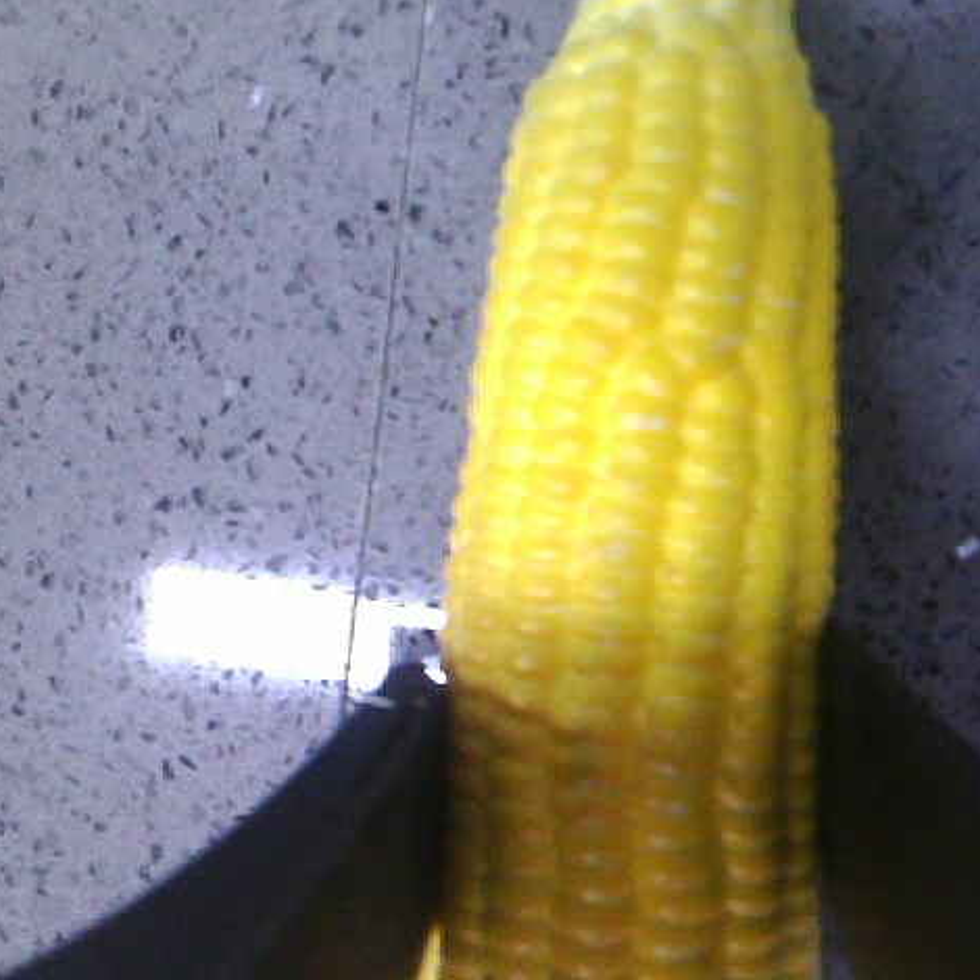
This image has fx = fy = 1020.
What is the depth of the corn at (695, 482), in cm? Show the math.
Real span ≈ 4.2 cm
Edge pixels: (464, 473), (834, 488)
Span in pixels = √((834 − 464)² + (488 − 473)²) = 370 px
Distance from the camera = focal length × real span / span in pixels = 1020 × 4.2 / 370 = 11.6 cm
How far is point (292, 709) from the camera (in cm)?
15.7
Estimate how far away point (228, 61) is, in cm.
15.5
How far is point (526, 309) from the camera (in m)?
0.114
